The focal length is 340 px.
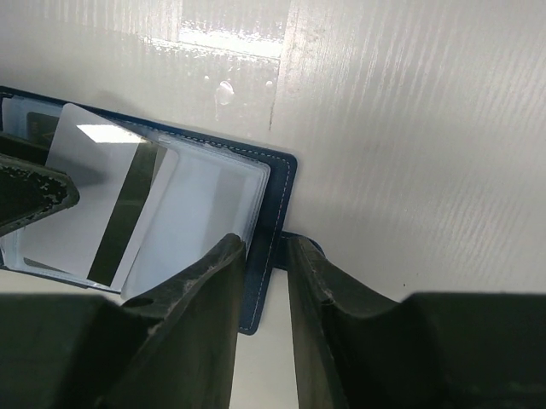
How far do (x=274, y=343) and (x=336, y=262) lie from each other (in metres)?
0.065

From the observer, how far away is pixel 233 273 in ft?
0.375

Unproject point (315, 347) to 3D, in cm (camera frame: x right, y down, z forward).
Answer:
(0.8, 2.9, 6.7)

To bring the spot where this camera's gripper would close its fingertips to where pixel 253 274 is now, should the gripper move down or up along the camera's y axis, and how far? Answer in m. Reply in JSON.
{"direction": "down", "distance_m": 0.020}

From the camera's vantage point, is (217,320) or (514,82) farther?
(514,82)

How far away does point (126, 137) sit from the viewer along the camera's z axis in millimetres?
158

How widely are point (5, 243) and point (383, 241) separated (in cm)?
20.6

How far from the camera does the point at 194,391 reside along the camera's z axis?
2.73 inches

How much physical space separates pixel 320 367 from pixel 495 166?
0.502 ft

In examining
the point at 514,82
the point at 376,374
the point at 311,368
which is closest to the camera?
the point at 376,374

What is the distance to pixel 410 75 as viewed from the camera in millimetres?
155

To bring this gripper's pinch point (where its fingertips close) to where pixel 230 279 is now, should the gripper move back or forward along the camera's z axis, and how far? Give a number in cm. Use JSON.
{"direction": "back", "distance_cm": 4.0}

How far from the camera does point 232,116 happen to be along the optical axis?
0.165 m

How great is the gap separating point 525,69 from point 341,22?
87 millimetres

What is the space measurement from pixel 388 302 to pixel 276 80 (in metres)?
0.118

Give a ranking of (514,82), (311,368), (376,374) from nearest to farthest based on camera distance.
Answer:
1. (376,374)
2. (311,368)
3. (514,82)

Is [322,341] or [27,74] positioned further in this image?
[27,74]

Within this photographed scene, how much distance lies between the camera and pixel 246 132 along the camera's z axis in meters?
0.167

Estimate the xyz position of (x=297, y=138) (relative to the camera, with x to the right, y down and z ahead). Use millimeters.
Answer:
(12, -33, 166)

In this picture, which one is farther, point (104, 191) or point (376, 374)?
point (104, 191)

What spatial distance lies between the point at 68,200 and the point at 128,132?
41 millimetres

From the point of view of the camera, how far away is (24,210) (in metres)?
0.130

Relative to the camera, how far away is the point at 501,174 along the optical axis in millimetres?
166

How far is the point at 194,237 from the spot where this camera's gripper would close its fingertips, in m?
0.043

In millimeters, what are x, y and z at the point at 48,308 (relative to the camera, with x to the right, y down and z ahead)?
(-22, 10, 32)

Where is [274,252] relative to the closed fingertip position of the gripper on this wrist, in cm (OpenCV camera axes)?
(0.3, 0.7, 3.0)

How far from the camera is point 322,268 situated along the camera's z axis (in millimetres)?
99
